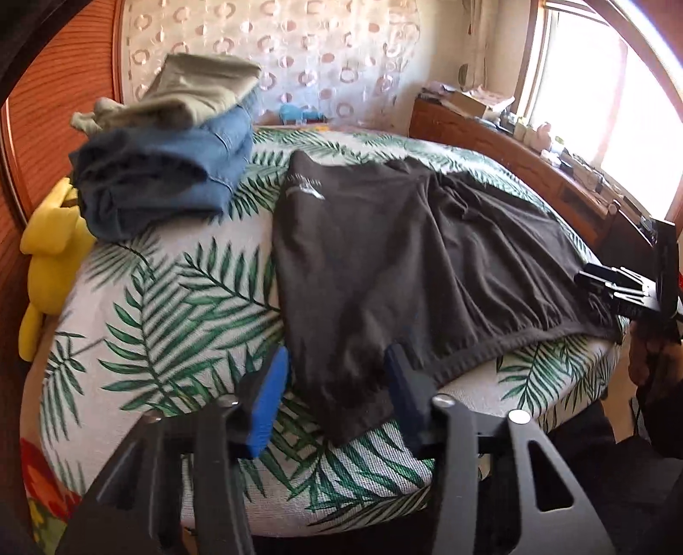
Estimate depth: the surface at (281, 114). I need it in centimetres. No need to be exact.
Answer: Looks like 164 centimeters.
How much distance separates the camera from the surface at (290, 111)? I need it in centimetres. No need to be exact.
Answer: Its depth is about 163 centimeters.
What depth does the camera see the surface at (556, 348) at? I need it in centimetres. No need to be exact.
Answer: I'd estimate 15 centimeters.
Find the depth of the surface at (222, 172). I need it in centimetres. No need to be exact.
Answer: Depth: 20 centimeters.
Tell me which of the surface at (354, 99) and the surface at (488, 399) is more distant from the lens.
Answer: My answer is the surface at (354, 99).
